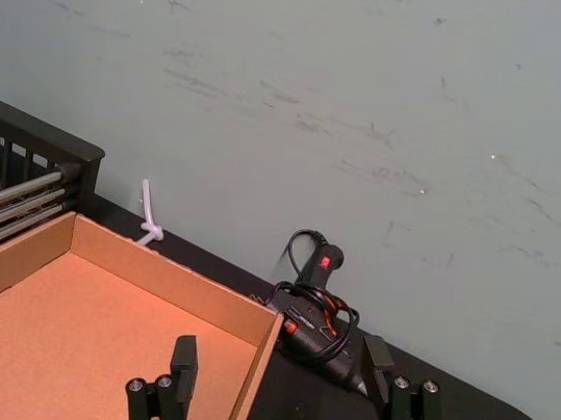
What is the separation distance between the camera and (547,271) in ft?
1.21

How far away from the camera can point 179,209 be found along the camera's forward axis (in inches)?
17.59

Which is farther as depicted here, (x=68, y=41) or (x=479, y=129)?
(x=68, y=41)

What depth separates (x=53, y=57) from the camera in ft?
1.40

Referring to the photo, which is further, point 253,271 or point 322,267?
point 253,271

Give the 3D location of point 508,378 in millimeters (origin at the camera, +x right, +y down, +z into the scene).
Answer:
(230, 171, 412)

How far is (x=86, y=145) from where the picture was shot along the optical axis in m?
0.35

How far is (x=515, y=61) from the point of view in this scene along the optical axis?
1.070 ft

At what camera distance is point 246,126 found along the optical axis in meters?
0.40

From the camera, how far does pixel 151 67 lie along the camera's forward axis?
403mm

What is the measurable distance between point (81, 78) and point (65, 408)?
331mm

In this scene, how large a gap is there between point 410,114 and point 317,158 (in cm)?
8.9

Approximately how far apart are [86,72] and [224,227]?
0.709 feet

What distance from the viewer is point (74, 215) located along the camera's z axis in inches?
13.51

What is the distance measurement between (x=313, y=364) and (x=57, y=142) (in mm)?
285

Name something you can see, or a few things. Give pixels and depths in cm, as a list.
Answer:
- red switch (325,262): 38.6 cm

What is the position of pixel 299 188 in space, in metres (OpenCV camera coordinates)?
(0.018, -0.021, 0.405)
